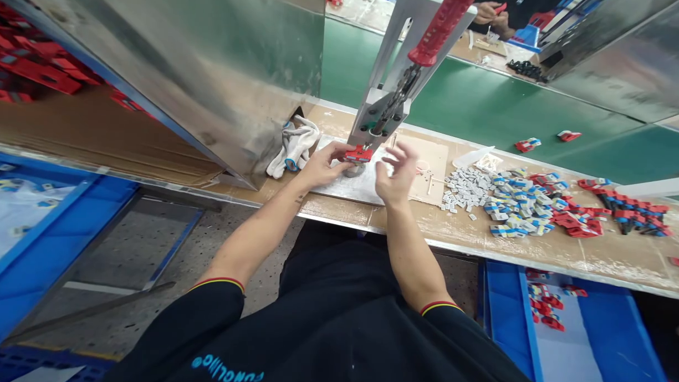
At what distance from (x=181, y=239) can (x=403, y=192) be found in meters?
1.070

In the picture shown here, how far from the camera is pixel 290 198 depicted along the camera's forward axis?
310mm

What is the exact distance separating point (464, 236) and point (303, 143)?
457 mm

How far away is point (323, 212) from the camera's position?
368 millimetres

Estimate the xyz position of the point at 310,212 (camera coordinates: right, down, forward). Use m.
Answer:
(-0.061, 0.060, 0.370)

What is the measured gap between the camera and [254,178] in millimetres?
323

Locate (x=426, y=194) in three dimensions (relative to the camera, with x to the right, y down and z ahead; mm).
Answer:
(214, 11, 416)

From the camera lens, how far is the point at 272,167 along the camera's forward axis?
0.367 metres

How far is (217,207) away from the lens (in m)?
1.056

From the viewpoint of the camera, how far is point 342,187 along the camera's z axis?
0.378 m

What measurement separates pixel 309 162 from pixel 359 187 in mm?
134

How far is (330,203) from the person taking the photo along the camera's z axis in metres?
0.377

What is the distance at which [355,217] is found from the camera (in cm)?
37.2

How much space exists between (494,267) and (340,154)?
71.7 cm

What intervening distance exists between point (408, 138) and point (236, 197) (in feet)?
1.520

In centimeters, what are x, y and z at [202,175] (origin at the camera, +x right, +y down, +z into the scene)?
(-21.1, -3.1, 27.7)

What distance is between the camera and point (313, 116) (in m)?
0.474
